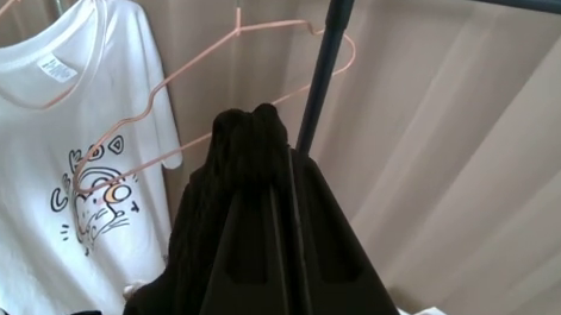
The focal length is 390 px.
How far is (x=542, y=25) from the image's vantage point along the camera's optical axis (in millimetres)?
609

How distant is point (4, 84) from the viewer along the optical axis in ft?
1.401

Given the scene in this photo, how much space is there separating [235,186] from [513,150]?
823 millimetres

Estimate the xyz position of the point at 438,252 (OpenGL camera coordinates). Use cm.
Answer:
(43.2, -26.3, -108.8)

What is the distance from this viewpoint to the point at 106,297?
0.809 m

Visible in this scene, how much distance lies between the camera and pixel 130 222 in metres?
0.799

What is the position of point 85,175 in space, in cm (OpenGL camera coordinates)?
(-33.3, -3.0, -63.8)

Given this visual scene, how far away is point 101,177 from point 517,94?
0.726 m

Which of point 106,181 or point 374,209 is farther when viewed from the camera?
point 374,209

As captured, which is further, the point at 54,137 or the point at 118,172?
the point at 118,172

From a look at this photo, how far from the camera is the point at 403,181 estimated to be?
90.7 centimetres

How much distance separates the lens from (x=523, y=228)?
0.979 m

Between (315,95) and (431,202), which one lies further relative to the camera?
(431,202)

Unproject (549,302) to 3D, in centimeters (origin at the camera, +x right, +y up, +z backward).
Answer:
(82.2, -44.7, -122.8)

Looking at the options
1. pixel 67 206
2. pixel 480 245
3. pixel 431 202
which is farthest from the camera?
pixel 480 245

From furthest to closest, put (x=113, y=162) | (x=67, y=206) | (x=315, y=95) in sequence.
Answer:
(x=113, y=162) → (x=67, y=206) → (x=315, y=95)

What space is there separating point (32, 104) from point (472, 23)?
62.5 centimetres

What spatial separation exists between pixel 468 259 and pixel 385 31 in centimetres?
75.4

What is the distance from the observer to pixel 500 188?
876mm

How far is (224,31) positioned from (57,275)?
50.1 centimetres

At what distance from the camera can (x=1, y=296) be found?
490 mm

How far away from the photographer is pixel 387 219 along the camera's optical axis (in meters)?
1.022

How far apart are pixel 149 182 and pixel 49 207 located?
24.6 centimetres
